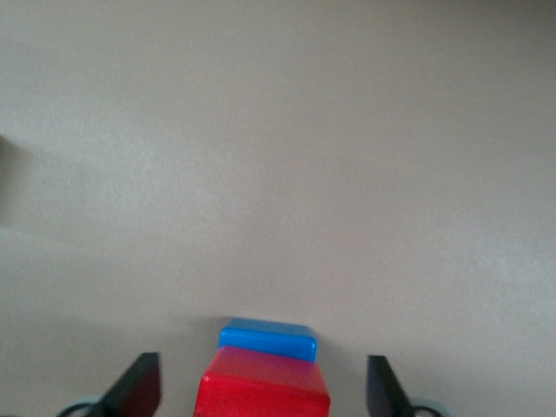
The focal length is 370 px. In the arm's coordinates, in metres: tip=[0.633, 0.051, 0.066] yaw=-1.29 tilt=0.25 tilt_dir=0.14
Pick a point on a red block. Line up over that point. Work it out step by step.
Red block: at (263, 403)
Where the gripper would land: (267, 366)
Gap right in the picture ≈ -0.001 m
Gap up in the picture ≈ -0.007 m
Picture right, in the arm's axes = (cos(yaw), sin(yaw)) = (cos(-1.29), sin(-1.29)) = (0.277, -0.961)
Picture up, in the arm's axes = (-sin(yaw), cos(yaw)) = (0.961, 0.277)
Move = gap right × picture right + gap up × picture up = -0.001 × (0.277, -0.961) + (-0.007) × (0.961, 0.277) = (-0.007, -0.001) m
Target = tip + move = (0.633, 0.051) + (-0.007, -0.001) = (0.626, 0.050) m
Distance to move = √((-0.007)² + (-0.001)²) = 0.007 m
Lined up already (within 0.02 m)? 0.007 < 0.02, so yes
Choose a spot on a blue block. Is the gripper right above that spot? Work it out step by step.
Blue block: at (284, 339)
Where the gripper would land: (267, 366)
Gap right in the picture ≈ 0.008 m
Gap up in the picture ≈ 0.008 m
Picture right, in the arm's axes = (cos(yaw), sin(yaw)) = (cos(-1.29), sin(-1.29)) = (0.277, -0.961)
Picture up, in the arm's axes = (-sin(yaw), cos(yaw)) = (0.961, 0.277)
Move = gap right × picture right + gap up × picture up = 0.008 × (0.277, -0.961) + 0.008 × (0.961, 0.277) = (0.010, -0.005) m
Target = tip + move = (0.633, 0.051) + (0.010, -0.005) = (0.643, 0.046) m
Distance to move = √(0.010² + (-0.005)²) = 0.011 m
Lined up (within 0.02 m)? 0.011 < 0.02, so yes
